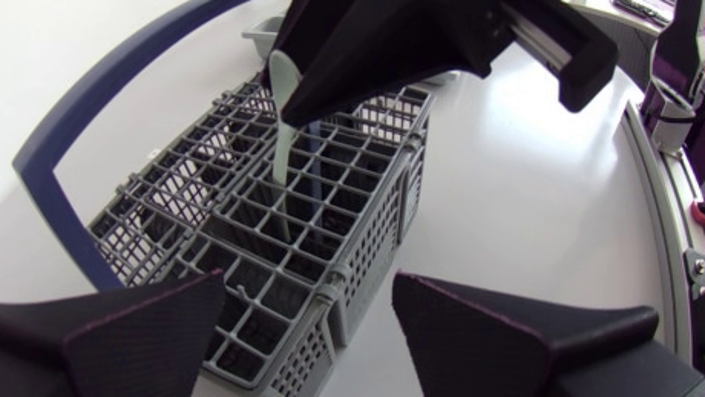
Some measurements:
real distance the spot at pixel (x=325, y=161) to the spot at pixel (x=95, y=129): 0.519 meters.
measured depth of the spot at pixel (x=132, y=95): 0.535 meters.
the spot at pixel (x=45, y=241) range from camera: 0.305 meters.
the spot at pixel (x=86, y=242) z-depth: 0.094 meters.
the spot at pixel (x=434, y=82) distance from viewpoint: 0.458 meters.
